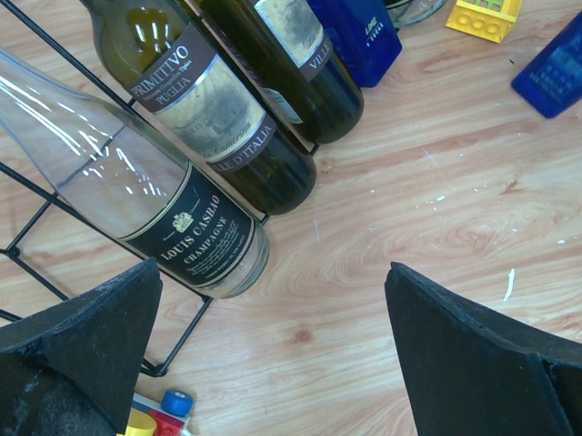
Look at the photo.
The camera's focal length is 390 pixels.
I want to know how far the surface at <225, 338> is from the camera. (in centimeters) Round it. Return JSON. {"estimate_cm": 37}
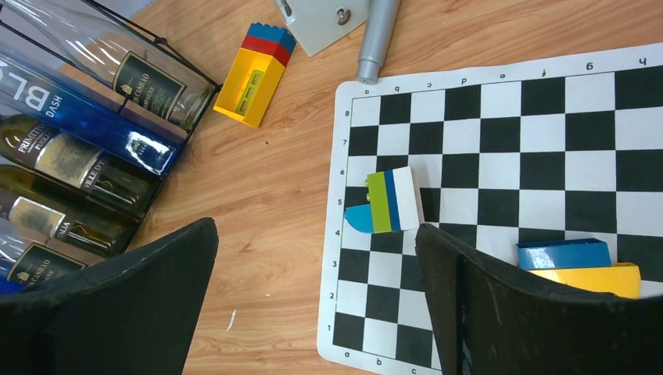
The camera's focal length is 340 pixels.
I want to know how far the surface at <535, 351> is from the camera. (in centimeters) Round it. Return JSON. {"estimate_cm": 6}
